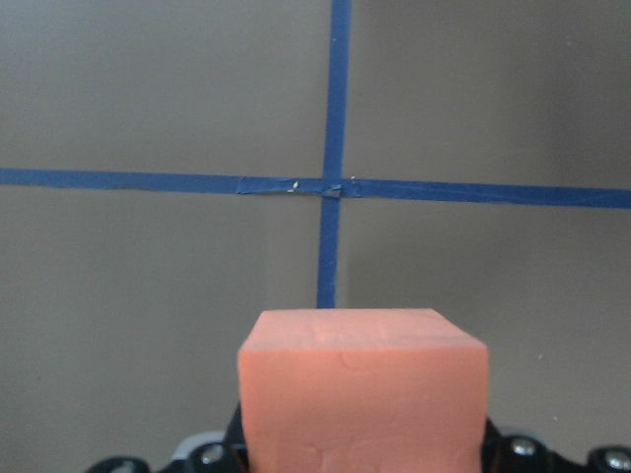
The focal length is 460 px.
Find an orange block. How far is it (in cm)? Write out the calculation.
Position in the image: (351, 389)
Edge pixels: (241, 391), (487, 391)
Apparent size = 487 - 241 = 246 px
Real size: about 6.1 cm
Depth = focal length * real size / apparent size = 460 * 6.1 / 246 = 11.4 cm
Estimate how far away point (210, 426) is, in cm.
24.3
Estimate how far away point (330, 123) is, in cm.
24.2
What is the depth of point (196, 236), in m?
0.246
